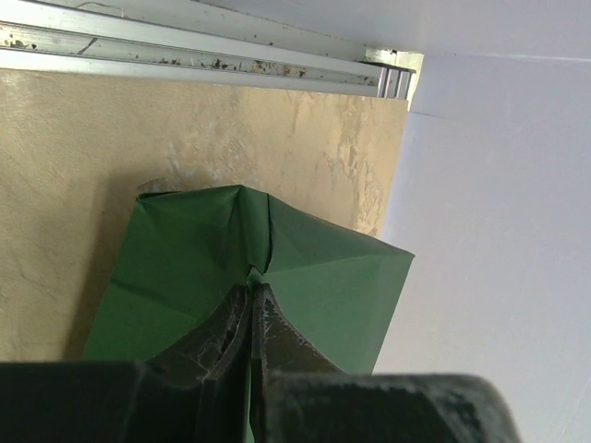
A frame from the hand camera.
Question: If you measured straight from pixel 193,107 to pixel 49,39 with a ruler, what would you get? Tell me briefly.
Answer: The distance is about 2.8 in.

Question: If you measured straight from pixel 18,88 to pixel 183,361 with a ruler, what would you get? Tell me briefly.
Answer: The distance is about 5.2 in.

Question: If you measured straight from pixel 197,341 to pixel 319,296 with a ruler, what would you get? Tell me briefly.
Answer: The distance is about 4.1 in.

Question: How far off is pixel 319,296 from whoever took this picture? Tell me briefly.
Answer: 7.3 in or so.

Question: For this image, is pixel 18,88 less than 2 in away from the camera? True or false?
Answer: False.

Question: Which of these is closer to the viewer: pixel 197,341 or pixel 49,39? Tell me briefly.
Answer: The closer one is pixel 197,341.

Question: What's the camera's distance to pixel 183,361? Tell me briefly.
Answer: Approximately 3.0 in.

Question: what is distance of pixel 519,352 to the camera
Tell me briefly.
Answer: Depth: 17.4 in.

